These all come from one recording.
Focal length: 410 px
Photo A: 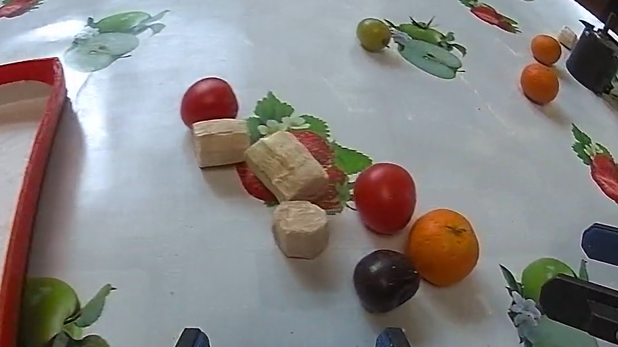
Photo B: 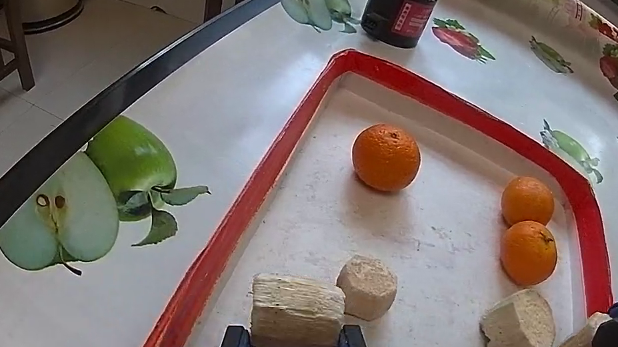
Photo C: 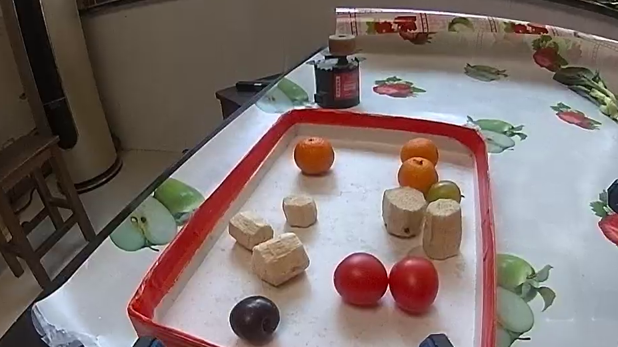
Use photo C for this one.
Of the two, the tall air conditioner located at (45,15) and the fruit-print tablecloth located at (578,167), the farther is the tall air conditioner.
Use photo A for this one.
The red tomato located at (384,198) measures 0.031 meters across.
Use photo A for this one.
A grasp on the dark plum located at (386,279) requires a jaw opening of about 0.027 meters.
